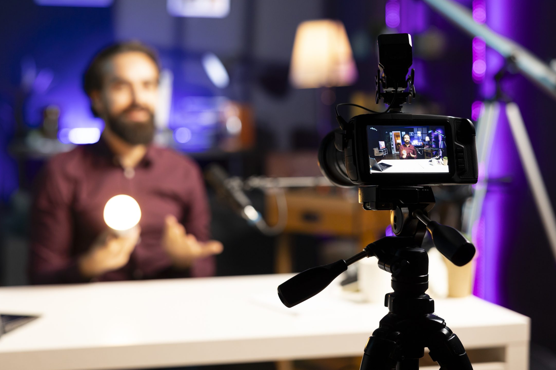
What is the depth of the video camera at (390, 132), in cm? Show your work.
Opposite edges: (318, 151), (476, 151)
Actual size ~ 20.6 cm
Size in pixels = 476 - 318 = 158 px
Focal length ~ 610 px
Depth = focal length * actual size / size in pixels = 610 * 20.6 / 158 = 79.5 cm
